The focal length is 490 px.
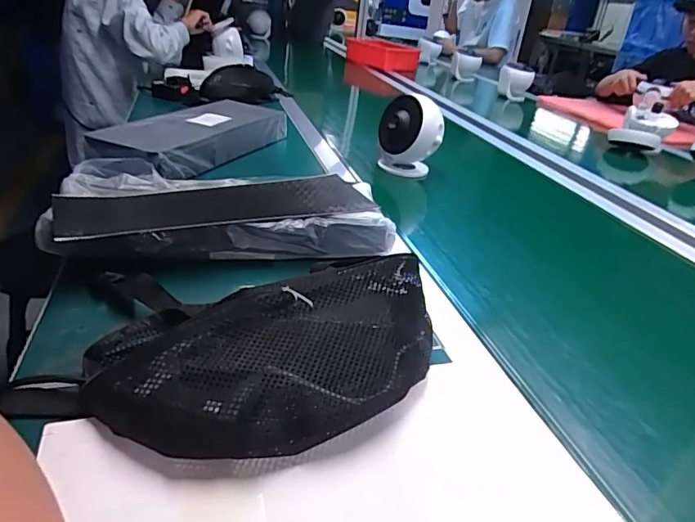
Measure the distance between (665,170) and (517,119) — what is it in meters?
0.585

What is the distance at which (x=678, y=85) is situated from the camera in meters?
1.480

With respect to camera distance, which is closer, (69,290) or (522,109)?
(69,290)

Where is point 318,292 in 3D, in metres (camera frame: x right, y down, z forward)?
(-0.023, 0.025, 0.384)

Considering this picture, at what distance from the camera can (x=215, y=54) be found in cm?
158.1

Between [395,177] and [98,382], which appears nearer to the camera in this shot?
[98,382]

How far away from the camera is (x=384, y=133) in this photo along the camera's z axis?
870 mm

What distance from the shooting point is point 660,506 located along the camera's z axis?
13.02 inches

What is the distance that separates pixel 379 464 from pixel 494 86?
81.66 inches

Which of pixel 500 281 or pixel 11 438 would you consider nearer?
pixel 11 438

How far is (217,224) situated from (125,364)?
0.660 feet

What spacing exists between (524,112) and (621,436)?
1575 mm

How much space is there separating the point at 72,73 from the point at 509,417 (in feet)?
4.967

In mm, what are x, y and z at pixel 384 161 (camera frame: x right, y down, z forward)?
(70, -186, 916)

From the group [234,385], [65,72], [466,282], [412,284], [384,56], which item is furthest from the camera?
[384,56]

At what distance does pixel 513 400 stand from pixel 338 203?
307 millimetres

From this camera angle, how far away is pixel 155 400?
314 mm

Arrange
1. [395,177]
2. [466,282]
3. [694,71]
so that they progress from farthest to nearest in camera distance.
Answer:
[694,71], [395,177], [466,282]

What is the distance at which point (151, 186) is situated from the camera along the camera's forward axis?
1.943ft

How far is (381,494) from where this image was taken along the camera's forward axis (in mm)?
312

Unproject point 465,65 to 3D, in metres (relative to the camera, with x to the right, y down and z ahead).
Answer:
(0.487, -0.808, 2.019)

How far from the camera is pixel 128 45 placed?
129.5 centimetres

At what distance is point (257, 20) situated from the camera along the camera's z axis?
252.0cm
